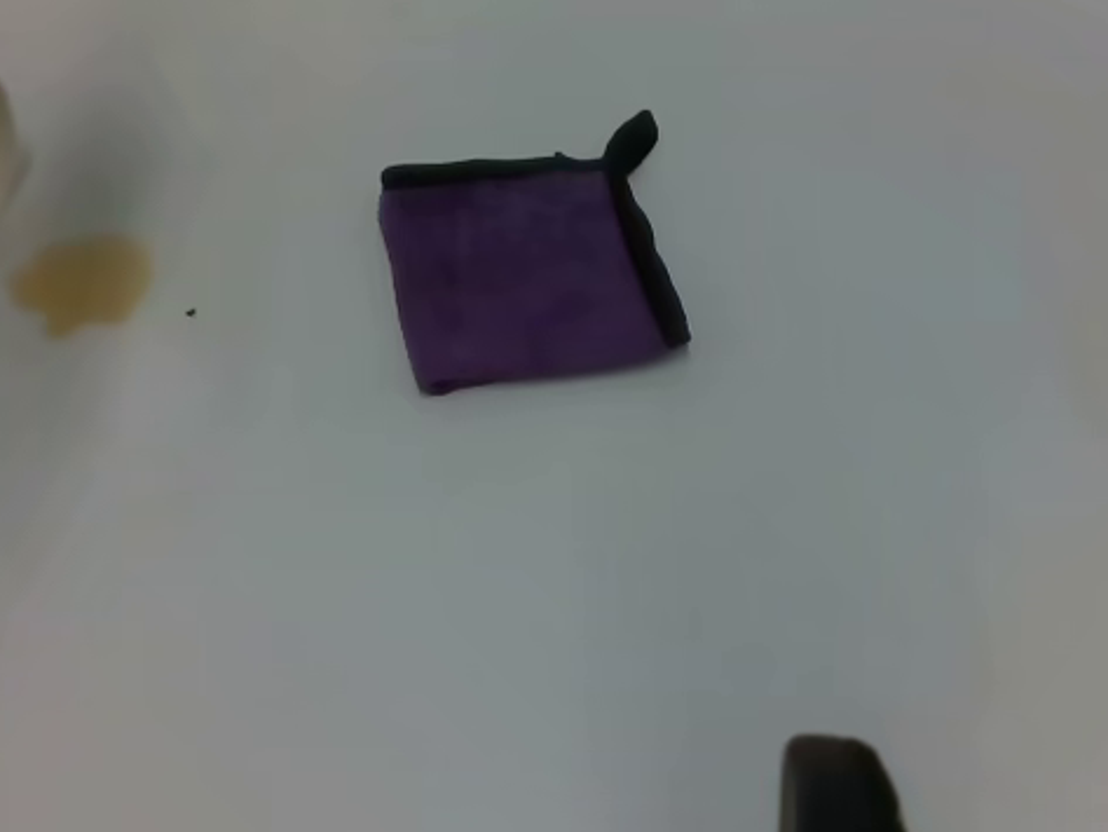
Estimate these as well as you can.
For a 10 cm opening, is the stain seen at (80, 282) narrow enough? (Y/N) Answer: Y
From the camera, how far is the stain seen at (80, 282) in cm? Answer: 59.3
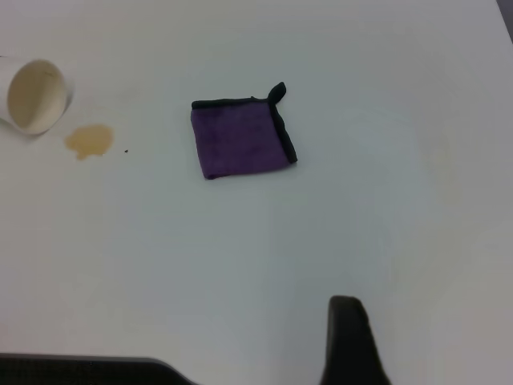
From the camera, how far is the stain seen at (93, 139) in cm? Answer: 59.5
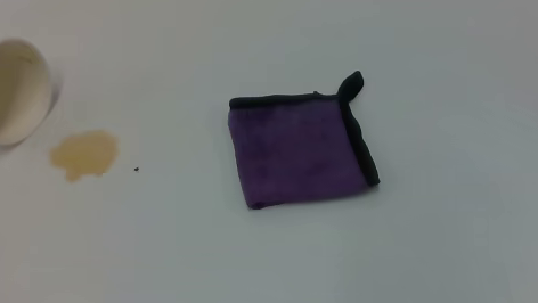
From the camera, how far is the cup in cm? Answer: 58.5
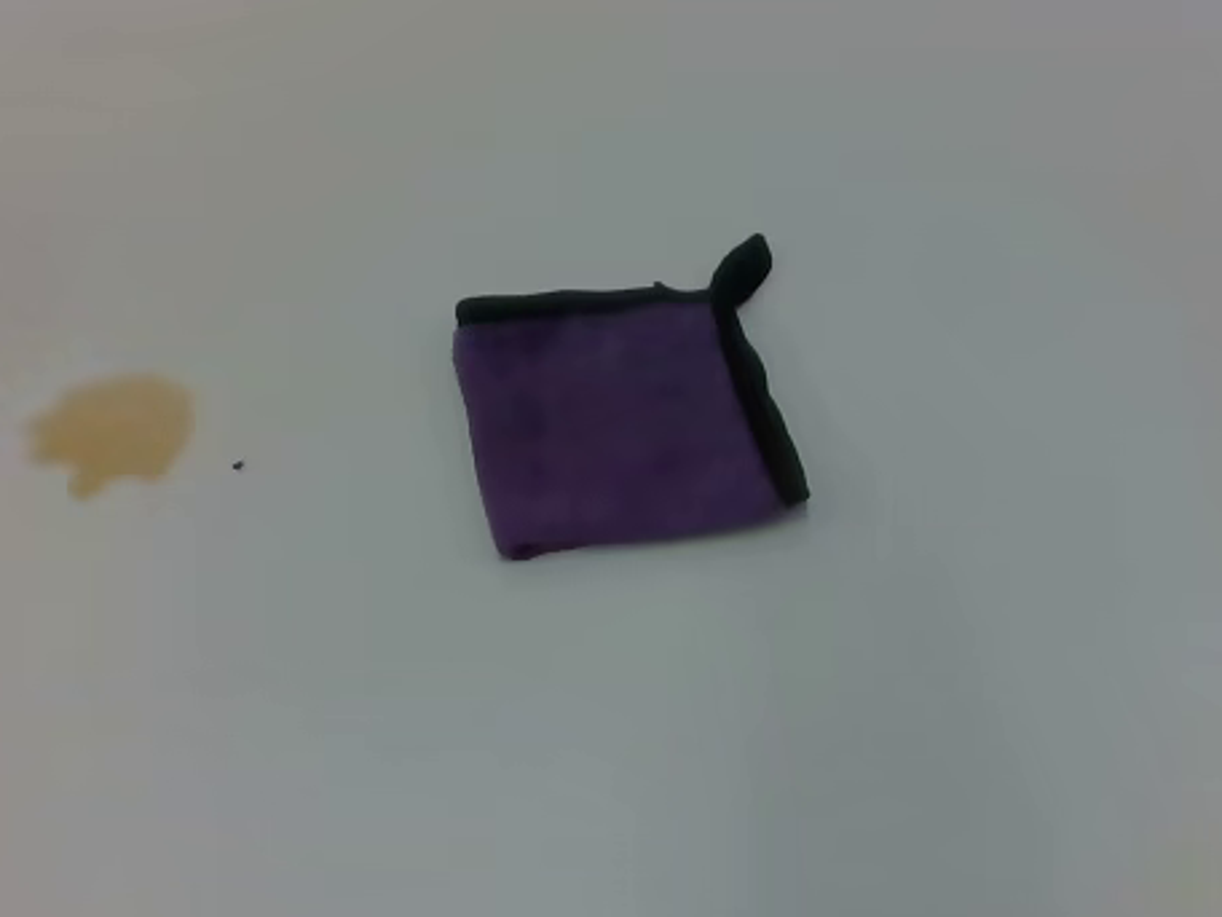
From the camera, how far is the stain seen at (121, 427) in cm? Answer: 59.5
